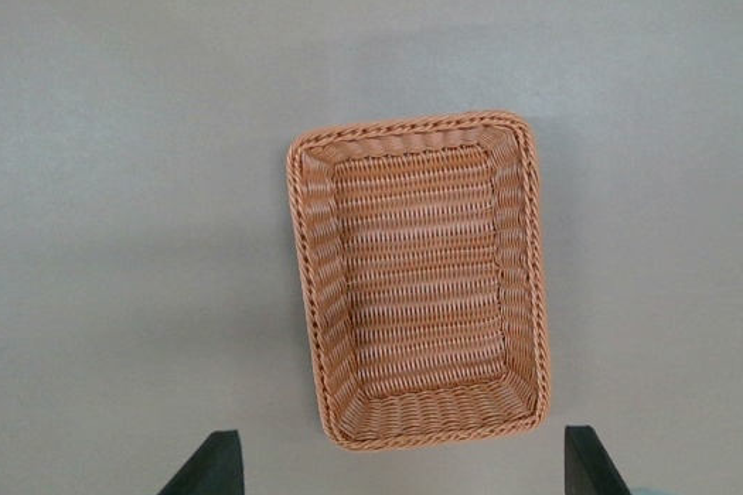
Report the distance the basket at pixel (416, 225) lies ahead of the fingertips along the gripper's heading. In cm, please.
Around 44.6 cm to go.
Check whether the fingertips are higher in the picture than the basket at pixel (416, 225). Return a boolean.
False.
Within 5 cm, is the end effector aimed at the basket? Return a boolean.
true
